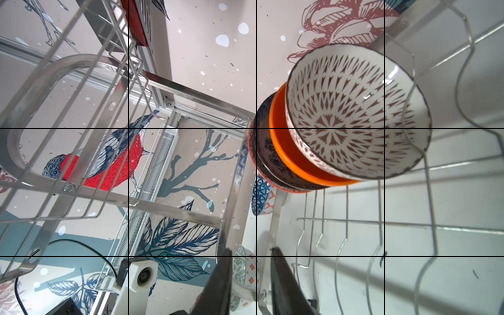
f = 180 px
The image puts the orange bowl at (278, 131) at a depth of 6.3 inches.
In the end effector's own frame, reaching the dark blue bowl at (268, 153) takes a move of 0.8 inches to the right, 0.2 inches up and 4.2 inches forward.
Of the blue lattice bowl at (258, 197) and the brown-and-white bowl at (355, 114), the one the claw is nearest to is the brown-and-white bowl.
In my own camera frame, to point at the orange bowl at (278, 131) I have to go up.
